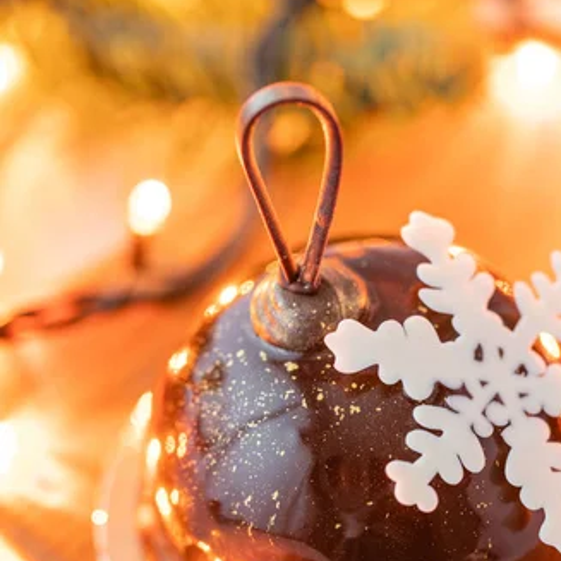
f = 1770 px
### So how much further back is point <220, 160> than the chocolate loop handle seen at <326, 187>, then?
5.7 inches

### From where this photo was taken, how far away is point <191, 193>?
15.1 inches

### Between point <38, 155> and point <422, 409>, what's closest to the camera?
point <422, 409>

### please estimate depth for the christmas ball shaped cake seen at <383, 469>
10.0 inches

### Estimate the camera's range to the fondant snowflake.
10.2 inches

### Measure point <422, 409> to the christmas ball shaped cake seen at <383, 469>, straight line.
0.4 inches

